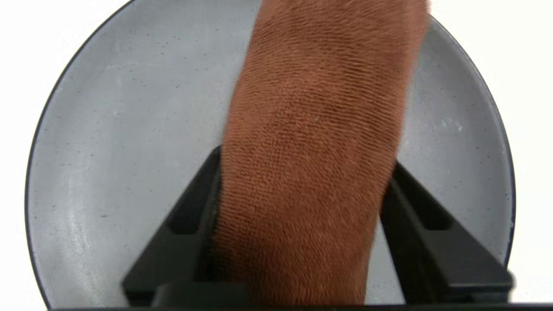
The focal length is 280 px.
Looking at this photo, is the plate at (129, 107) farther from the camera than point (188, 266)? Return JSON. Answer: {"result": true}
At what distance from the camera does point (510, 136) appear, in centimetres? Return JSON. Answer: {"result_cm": 15.2}
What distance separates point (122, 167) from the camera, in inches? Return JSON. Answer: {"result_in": 5.9}
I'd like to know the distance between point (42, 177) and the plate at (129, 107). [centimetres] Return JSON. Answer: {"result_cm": 5.4}
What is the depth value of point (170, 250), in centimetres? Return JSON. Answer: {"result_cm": 7.5}
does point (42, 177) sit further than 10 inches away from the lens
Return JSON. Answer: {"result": false}
